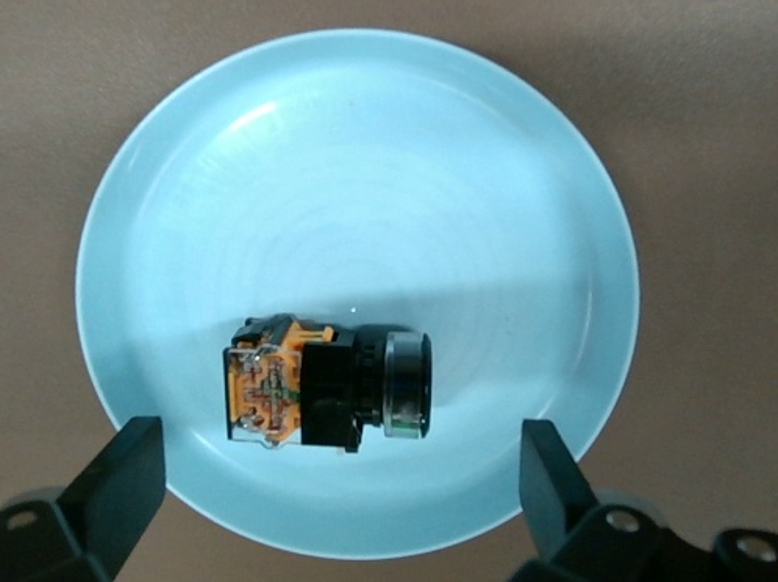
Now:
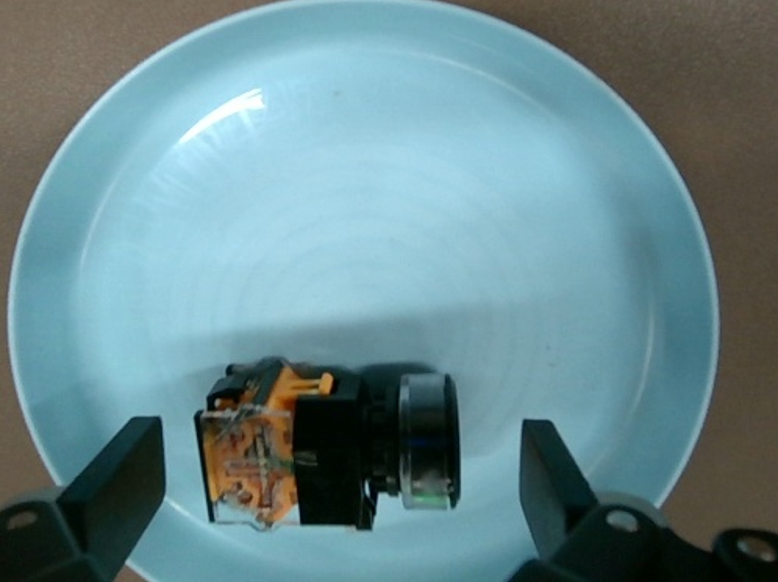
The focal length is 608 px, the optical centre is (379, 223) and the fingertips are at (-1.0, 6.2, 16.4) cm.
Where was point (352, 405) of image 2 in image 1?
[348, 351]
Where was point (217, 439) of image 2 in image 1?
[240, 371]
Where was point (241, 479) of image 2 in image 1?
[256, 405]
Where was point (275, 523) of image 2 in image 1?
[281, 442]
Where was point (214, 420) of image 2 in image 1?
[238, 355]
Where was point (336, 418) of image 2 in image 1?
[335, 361]
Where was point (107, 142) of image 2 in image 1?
[165, 132]
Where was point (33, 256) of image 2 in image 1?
[101, 219]
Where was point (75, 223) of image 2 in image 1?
[134, 196]
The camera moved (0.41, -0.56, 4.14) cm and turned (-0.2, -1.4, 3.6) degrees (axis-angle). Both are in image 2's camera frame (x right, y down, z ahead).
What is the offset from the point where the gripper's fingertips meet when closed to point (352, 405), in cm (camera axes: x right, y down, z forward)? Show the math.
Match in image 1: (348, 351)
Lens distortion: small
Corrected for the turn = (348, 351) rotated by (0.2, 1.4, -3.6) degrees = (371, 350)
Parallax in y = 350 - 405 = -55 px
Pixels from centre = 350 - 223 = 127 px
Depth = (focal length · move down - pixels from centre · move ahead) / parallax = (608 · (-0.56) - 127 · 4.14) / (-55) = (-340.48 - 525.78) / (-55) = -866.26 / (-55) = 15.8 cm
Right of the camera = (x - centre x) · depth / focal length = (352 - 379) · 15.8 / 608 = -0.7 cm
Down from the camera = (y - centre y) · depth / focal length = (405 - 223) · 15.8 / 608 = 4.7 cm
Offset = (right, down, depth) - fingertips = (-0.7, 4.7, 15.8) - (-1.0, 6.2, 16.4) = (0.3, -1.5, -0.6) cm
Between the fingers? maybe
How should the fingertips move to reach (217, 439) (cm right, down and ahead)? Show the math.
Match in image 1: (240, 371)
Lens distortion: small
Corrected for the turn = (240, 371) rotated by (0.2, 1.4, -3.6) degrees = (265, 376)
Parallax in y = 376 - 439 = -63 px
Pixels from centre = 376 - 223 = 153 px
Depth = (focal length · move down - pixels from centre · move ahead) / parallax = (608 · (-0.56) - 153 · 4.14) / (-63) = (-340.48 - 633.42) / (-63) = -973.9 / (-63) = 15.5 cm
Right of the camera = (x - centre x) · depth / focal length = (217 - 379) · 15.5 / 608 = -4.1 cm
Down from the camera = (y - centre y) · depth / focal length = (439 - 223) · 15.5 / 608 = 5.5 cm
Offset = (right, down, depth) - fingertips = (-4.1, 5.5, 15.5) - (-1.0, 6.2, 16.4) = (-3.1, -0.7, -0.9) cm
Between the fingers? maybe
